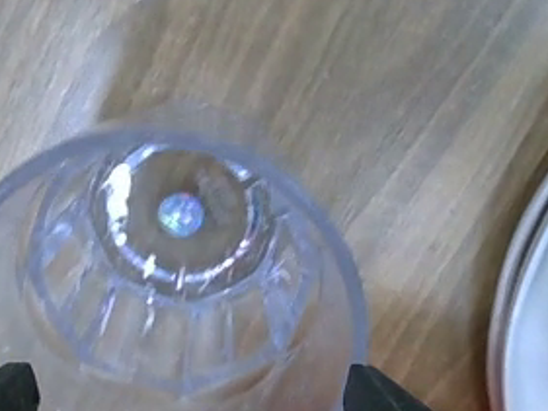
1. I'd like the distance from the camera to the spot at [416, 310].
24.4 centimetres.
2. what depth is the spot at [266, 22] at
21.7 centimetres.
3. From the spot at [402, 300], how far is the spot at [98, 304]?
9.6 centimetres.
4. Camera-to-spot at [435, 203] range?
23.4 centimetres.
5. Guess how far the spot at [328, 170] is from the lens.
23.0 centimetres.
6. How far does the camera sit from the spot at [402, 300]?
24.3 centimetres.
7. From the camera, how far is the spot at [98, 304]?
23.7 centimetres.
